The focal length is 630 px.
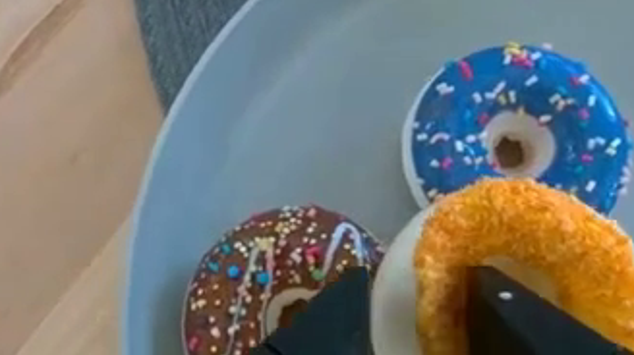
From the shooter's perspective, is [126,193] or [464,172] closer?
[464,172]

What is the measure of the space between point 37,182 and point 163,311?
0.05m

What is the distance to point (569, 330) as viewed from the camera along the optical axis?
0.251 feet

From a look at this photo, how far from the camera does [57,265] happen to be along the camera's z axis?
149mm

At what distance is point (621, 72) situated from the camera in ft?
0.49

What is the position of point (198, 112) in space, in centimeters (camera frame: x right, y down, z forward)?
(-2.5, -1.4, 13.6)

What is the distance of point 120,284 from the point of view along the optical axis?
148 millimetres

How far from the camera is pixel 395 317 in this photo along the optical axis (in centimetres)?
9.9

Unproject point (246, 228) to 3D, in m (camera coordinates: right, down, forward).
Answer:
(-0.014, 0.010, 0.127)

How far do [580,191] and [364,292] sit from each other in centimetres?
5.6

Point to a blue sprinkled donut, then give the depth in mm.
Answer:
(517, 124), 131 mm

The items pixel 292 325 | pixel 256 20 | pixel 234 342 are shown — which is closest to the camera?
pixel 292 325

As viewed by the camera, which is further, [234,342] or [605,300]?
[234,342]

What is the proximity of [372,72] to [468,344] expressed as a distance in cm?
7.4

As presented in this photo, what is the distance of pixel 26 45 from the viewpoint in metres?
0.16

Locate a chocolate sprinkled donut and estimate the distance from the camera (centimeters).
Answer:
[261,288], 12.2 centimeters

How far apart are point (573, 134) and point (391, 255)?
52mm

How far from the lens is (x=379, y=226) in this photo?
0.469 feet

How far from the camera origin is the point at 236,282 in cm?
12.3
